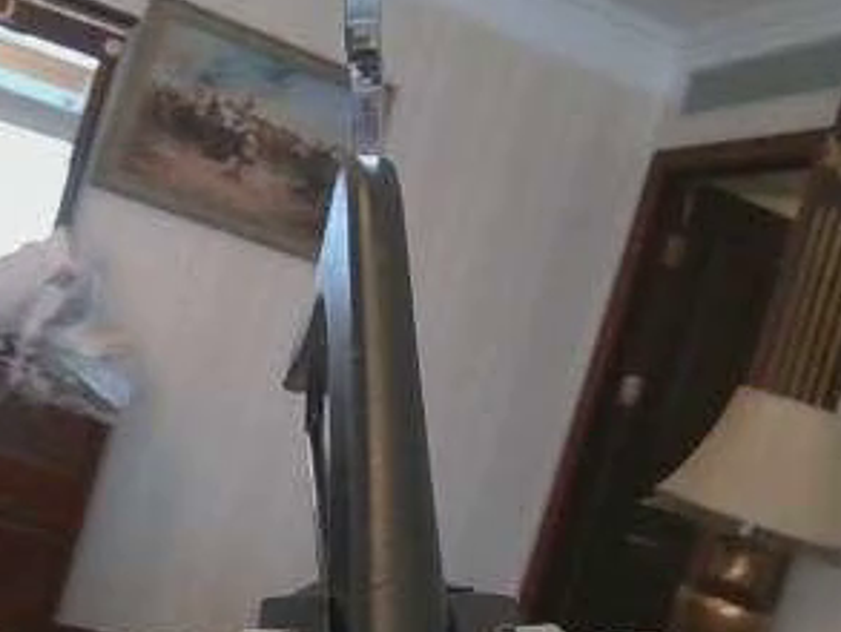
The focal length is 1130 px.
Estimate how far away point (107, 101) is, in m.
3.33
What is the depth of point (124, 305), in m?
3.43
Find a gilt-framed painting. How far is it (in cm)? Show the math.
Position in the image: (228, 130)
Opposite edges: (198, 221), (263, 33)
Size in pixels = sqrt((263 - 198)^2 + (221 - 33)^2) = 199 px
Actual size ≈ 60.7 cm
Distance from the camera = focal length * actual size / size in pixels = 1130 * 60.7 / 199 = 344.7 cm
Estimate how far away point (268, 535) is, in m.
3.62
